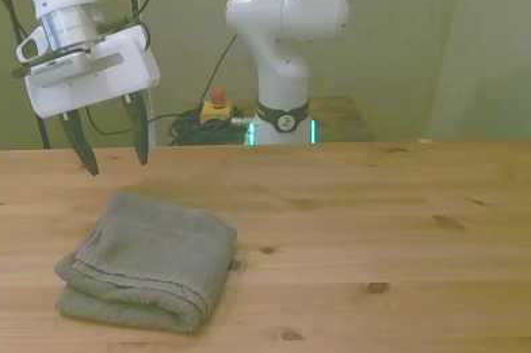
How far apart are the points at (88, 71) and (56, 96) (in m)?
0.07
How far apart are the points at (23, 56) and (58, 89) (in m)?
0.06
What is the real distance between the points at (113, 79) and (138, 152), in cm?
10.5
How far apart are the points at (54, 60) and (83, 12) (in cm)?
8.2
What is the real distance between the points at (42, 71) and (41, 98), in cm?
3.9
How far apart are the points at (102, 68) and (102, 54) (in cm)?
1.7
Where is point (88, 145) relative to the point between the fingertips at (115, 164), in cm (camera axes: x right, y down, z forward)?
-4.2, -2.8, 1.3
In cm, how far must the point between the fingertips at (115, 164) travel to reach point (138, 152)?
5.3
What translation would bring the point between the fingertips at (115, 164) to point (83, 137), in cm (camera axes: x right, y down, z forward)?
-4.8, -4.0, 0.5
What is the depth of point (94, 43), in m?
0.70
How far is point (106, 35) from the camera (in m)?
0.71
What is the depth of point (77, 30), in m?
0.69
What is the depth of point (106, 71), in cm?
70.9
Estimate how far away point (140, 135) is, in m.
0.74
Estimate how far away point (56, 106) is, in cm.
75.8
